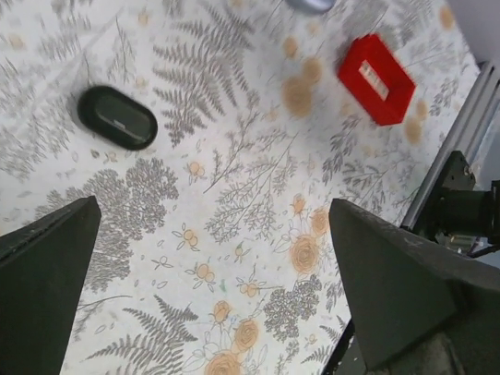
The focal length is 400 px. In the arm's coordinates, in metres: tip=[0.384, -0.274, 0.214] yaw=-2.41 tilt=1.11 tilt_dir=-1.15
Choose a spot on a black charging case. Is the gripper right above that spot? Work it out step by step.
Black charging case: pixel (113, 115)
Spot straight below the gripper: (86, 212)
Gap right in the image: about 0.010 m
Gap up in the image: about 0.074 m
Image right, in the arm's axes = (cos(yaw), sin(yaw)) = (cos(-2.41), sin(-2.41)) = (-0.744, -0.668)
Image up, in the arm's axes = (-sin(yaw), cos(yaw)) = (0.668, -0.744)
Move = gap right * image right + gap up * image up = 0.010 * (-0.744, -0.668) + 0.074 * (0.668, -0.744) = (0.042, -0.062) m
New position = tip + move = (0.384, -0.274) + (0.042, -0.062) = (0.426, -0.336) m
Length of the move = sqrt(0.042^2 + (-0.062)^2) = 0.075 m
Lined up (within 0.02 m)? 0.075 >= 0.02, so no
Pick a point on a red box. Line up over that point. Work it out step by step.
Red box: pixel (374, 86)
Spot straight below the gripper: (86, 212)
Gap right in the image: about 0.352 m
Gap up in the image: about 0.165 m
Image right, in the arm's axes = (cos(yaw), sin(yaw)) = (cos(-2.41), sin(-2.41)) = (-0.744, -0.668)
Image up, in the arm's axes = (-sin(yaw), cos(yaw)) = (0.668, -0.744)
Move = gap right * image right + gap up * image up = 0.352 * (-0.744, -0.668) + 0.165 * (0.668, -0.744) = (-0.152, -0.358) m
New position = tip + move = (0.384, -0.274) + (-0.152, -0.358) = (0.232, -0.632) m
Length of the move = sqrt((-0.152)^2 + (-0.358)^2) = 0.389 m
Lined up already (within 0.02 m)? 0.389 >= 0.02, so no
